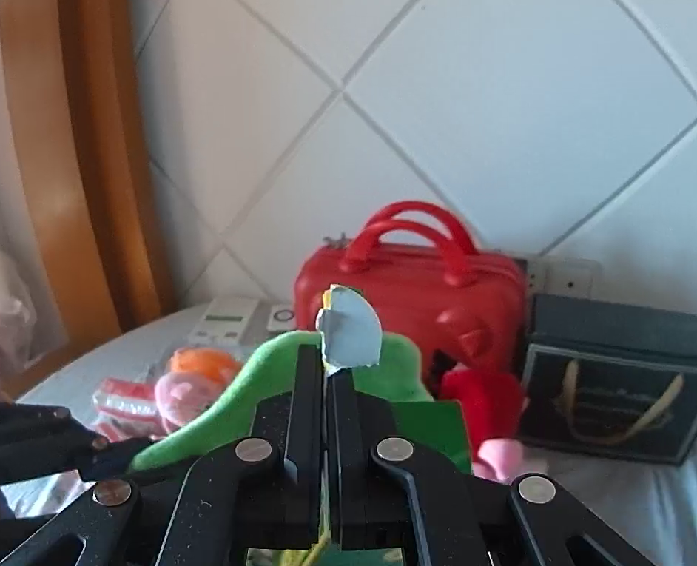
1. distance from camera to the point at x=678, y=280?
24.0 inches
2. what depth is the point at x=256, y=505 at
2.9 inches
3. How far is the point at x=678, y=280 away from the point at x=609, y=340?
11.1 inches
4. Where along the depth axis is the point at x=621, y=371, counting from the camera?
18.2 inches
